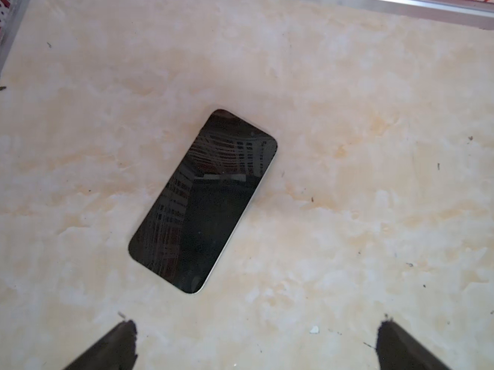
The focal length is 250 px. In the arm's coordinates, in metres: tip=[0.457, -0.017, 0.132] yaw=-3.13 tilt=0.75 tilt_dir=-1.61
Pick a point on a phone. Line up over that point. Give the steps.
Phone: at (202, 200)
Going straight down, the gripper lands at: (247, 302)
Gap right in the image ≈ -0.039 m
Gap up in the image ≈ 0.078 m
Image right, in the arm's axes = (cos(yaw), sin(yaw)) = (cos(-3.13), sin(-3.13)) = (-1.000, -0.012)
Image up, in the arm's axes = (-sin(yaw), cos(yaw)) = (0.012, -1.000)
Move = gap right · image right + gap up · image up = -0.039 · (-1.000, -0.012) + 0.078 · (0.012, -1.000) = (0.040, -0.078) m
Goal = tip + move = (0.457, -0.017) + (0.040, -0.078) = (0.497, -0.095) m
Length of the move = √(0.040² + (-0.078)²) = 0.088 m
Already lined up (within 0.02 m)? 0.088 ≥ 0.02, so no
